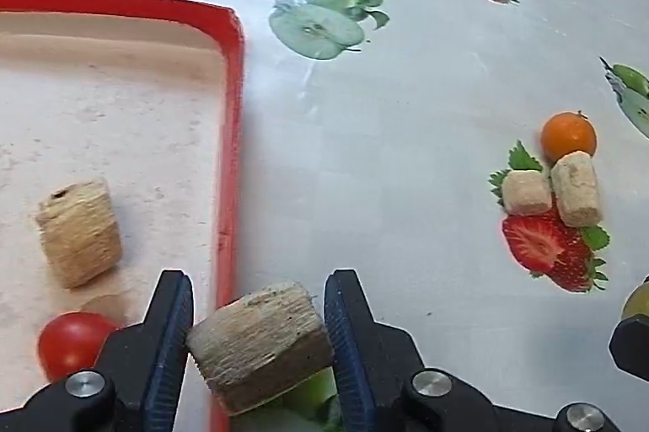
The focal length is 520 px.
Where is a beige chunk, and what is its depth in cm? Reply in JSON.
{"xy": [261, 345], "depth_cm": 10.4}
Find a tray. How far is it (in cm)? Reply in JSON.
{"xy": [3, 95], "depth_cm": 24.7}
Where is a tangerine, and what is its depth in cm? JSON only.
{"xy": [565, 133], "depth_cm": 25.3}
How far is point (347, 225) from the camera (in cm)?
23.0
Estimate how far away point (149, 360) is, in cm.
8.6
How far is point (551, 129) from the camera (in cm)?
26.2
